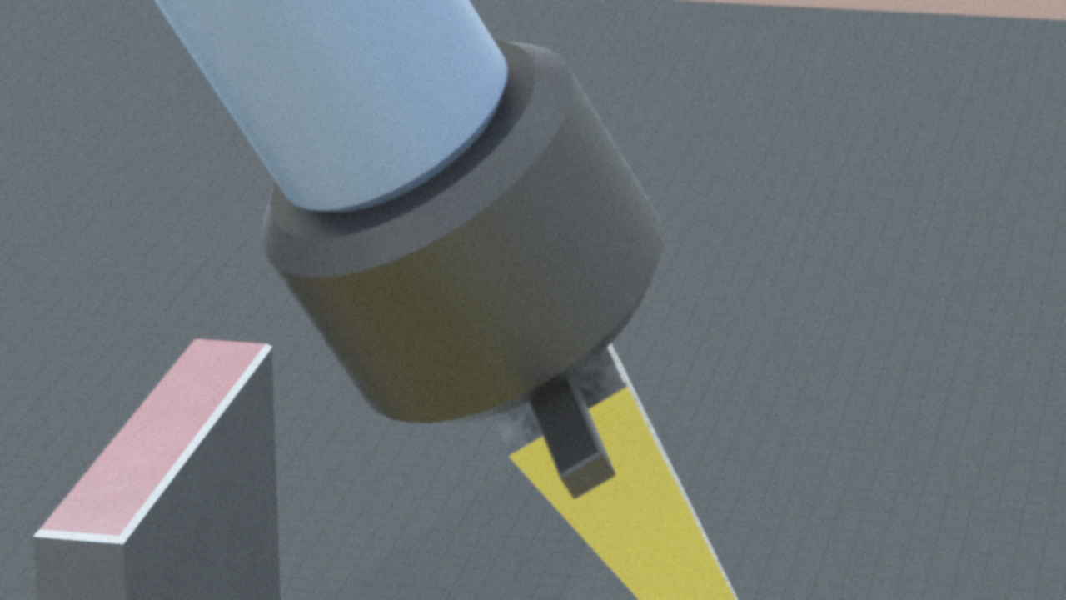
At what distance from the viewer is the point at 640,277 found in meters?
0.640

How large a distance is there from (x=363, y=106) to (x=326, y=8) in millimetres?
19

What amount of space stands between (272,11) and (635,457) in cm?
11.1

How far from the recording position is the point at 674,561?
0.671m

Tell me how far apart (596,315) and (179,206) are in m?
3.745

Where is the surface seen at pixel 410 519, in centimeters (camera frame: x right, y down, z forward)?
(-11.9, 21.3, 347.2)

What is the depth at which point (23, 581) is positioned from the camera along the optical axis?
131.72 inches

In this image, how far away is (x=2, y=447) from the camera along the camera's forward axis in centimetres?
364.8

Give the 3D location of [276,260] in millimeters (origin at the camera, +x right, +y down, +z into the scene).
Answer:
(-46, -7, 639)

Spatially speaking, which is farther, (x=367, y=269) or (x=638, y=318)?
(x=638, y=318)

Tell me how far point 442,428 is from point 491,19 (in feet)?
4.977

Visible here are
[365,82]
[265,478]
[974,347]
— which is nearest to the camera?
[365,82]

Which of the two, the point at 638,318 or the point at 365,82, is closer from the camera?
the point at 365,82

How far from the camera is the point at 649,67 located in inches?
192.27

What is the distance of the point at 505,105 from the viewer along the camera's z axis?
632 mm

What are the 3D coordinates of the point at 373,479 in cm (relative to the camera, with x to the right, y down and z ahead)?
(-15.9, 17.8, 356.4)

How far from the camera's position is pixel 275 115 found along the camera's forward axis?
0.616 m

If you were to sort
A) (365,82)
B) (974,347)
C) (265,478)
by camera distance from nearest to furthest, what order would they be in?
1. (365,82)
2. (265,478)
3. (974,347)

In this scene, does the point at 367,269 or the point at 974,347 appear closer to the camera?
the point at 367,269

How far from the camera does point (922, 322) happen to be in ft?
13.011

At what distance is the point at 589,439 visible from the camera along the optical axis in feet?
2.039

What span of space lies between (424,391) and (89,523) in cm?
207.4
